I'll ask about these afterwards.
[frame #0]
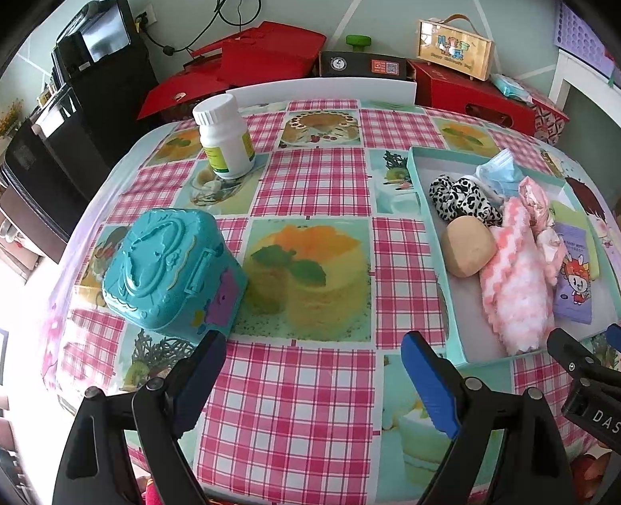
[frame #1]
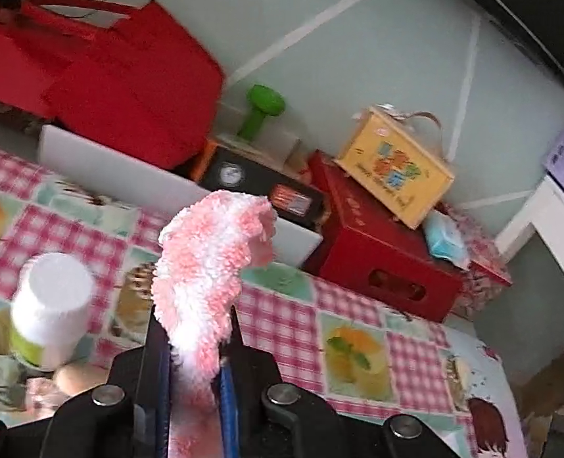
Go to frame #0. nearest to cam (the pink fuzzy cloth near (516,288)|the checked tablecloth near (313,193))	the pink fuzzy cloth
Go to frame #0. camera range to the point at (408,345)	0.098 m
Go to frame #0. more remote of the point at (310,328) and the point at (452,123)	the point at (452,123)
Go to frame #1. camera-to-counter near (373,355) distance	0.506 m
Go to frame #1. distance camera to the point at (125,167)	0.478 m
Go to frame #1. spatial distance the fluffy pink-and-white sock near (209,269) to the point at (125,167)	0.422 m
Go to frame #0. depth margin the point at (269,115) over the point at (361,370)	0.216 m
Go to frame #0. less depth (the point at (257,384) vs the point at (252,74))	the point at (257,384)
